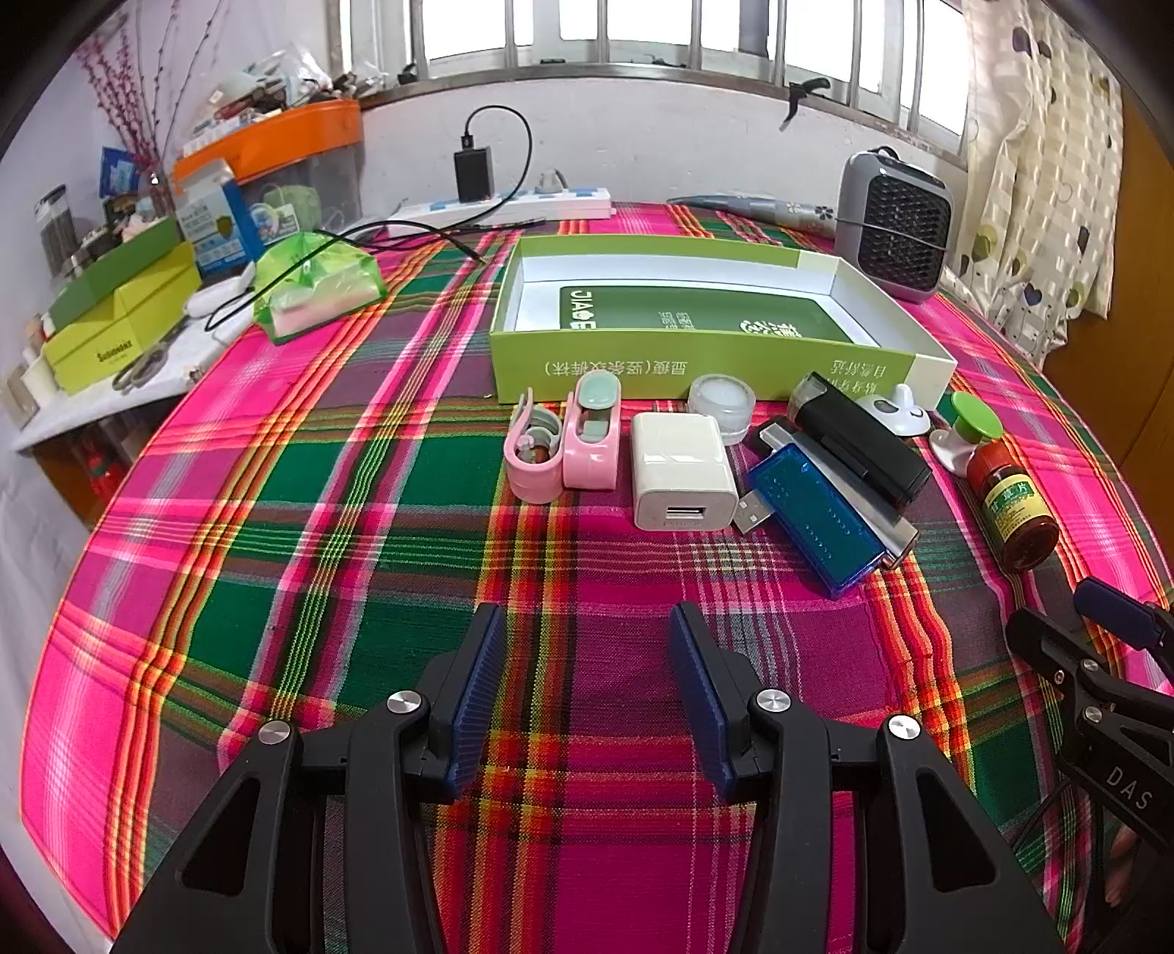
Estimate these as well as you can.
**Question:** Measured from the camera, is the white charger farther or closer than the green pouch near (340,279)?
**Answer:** closer

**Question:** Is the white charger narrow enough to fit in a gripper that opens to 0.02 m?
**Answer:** no

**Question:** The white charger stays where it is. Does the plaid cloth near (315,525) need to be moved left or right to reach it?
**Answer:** right

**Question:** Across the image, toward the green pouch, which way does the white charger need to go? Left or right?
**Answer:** left

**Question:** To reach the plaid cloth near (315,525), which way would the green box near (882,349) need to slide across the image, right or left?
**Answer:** left

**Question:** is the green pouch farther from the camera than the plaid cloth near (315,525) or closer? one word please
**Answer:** farther

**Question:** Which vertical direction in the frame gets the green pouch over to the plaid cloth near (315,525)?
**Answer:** down

